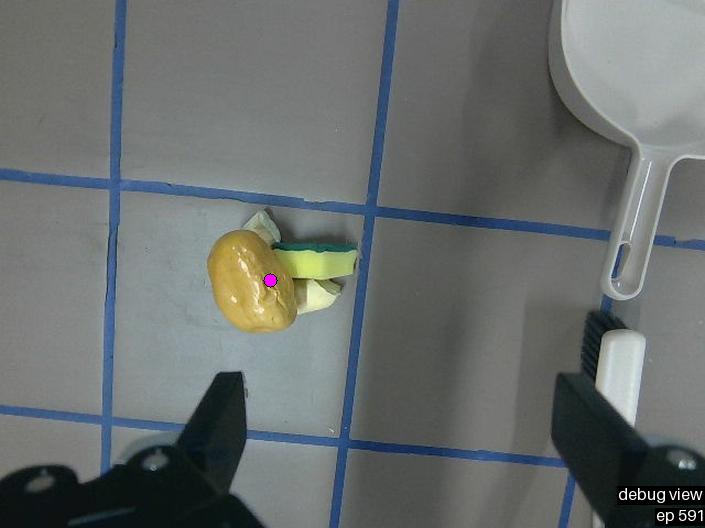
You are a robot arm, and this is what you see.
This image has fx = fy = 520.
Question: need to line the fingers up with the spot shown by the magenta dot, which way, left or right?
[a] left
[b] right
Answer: [a]

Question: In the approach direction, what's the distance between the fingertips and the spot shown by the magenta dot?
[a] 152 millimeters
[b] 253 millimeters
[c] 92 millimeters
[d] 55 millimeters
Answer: [b]

